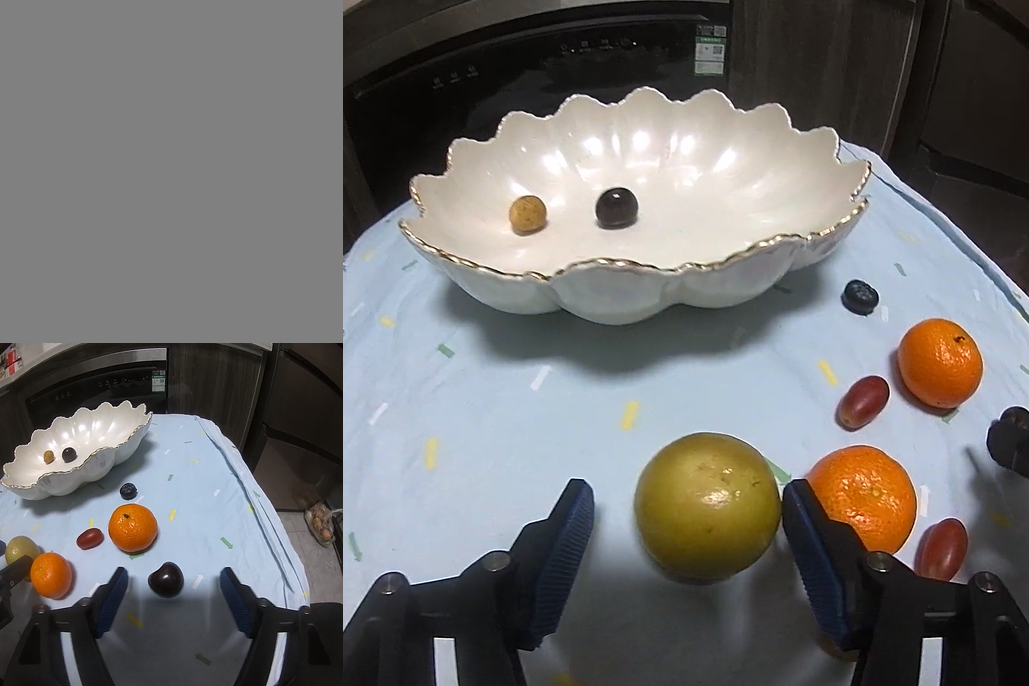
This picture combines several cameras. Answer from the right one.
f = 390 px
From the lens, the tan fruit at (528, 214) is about 22.6 cm away.
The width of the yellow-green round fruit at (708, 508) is 4.4 cm.
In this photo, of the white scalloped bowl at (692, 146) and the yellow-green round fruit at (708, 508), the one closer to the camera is the yellow-green round fruit.
